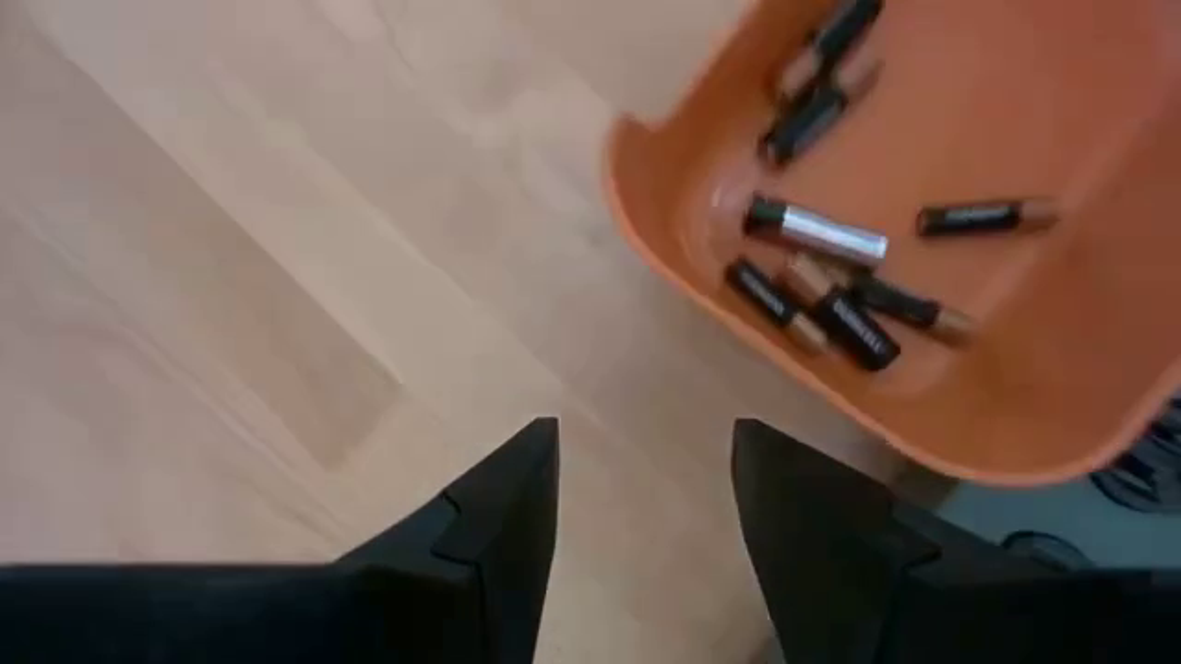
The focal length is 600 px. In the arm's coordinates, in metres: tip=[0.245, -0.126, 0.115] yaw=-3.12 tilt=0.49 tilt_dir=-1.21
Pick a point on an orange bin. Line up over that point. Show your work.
Orange bin: at (1034, 399)
Going straight down, the gripper lands at: (679, 417)
Gap right in the image ≈ 0.096 m
Gap up in the image ≈ 0.007 m
Image right, in the arm's axes = (cos(yaw), sin(yaw)) = (cos(-3.12), sin(-3.12)) = (-1.000, -0.022)
Image up, in the arm's axes = (-sin(yaw), cos(yaw)) = (0.022, -1.000)
Move = gap right · image right + gap up · image up = 0.096 · (-1.000, -0.022) + 0.007 · (0.022, -1.000) = (-0.096, -0.009) m
Goal = tip + move = (0.245, -0.126) + (-0.096, -0.009) = (0.149, -0.135) m
Length of the move = √((-0.096)² + (-0.009)²) = 0.096 m
Lined up to begin with (within 0.02 m)? 0.096 ≥ 0.02, so no
